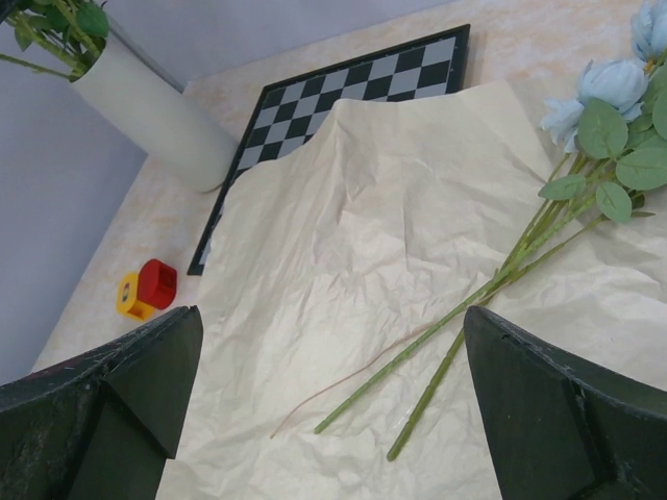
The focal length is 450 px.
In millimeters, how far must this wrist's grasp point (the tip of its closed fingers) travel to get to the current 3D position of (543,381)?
73

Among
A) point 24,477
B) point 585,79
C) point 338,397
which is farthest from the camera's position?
point 338,397

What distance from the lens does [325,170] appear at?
1.466 ft

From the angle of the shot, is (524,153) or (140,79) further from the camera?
(140,79)

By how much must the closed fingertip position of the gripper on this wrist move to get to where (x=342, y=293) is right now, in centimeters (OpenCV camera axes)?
(1.0, 1.8, 25.9)

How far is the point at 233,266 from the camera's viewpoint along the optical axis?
510mm

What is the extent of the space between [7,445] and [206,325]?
0.44 m

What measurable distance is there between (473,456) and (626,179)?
0.719ft

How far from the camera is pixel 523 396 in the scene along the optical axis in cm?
10.1

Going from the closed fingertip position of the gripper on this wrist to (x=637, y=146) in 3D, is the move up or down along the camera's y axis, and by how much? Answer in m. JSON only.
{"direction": "up", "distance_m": 0.094}

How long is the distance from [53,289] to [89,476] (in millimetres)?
803

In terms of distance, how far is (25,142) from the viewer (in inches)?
28.51

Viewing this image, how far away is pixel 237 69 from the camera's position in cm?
81.5

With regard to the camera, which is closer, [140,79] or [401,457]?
[401,457]

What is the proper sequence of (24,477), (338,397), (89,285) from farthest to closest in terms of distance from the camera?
1. (89,285)
2. (338,397)
3. (24,477)

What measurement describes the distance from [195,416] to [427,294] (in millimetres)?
264

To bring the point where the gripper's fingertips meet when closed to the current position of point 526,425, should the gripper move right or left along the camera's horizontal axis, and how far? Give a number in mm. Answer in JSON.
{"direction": "right", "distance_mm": 44}

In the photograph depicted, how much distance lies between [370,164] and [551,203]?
6.76 inches

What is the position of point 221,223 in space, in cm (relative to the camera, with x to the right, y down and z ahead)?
(-13.5, -3.2, 54.6)

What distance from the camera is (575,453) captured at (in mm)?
78

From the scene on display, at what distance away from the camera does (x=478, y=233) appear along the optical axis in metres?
0.38

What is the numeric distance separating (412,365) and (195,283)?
323 millimetres

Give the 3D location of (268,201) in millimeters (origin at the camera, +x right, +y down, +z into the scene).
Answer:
(-75, -56, 526)

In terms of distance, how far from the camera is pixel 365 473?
1.140 ft

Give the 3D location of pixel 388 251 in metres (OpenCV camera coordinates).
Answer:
(0.049, 0.001, 0.400)

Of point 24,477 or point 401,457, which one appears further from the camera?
point 401,457

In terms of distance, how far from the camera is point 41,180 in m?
0.74
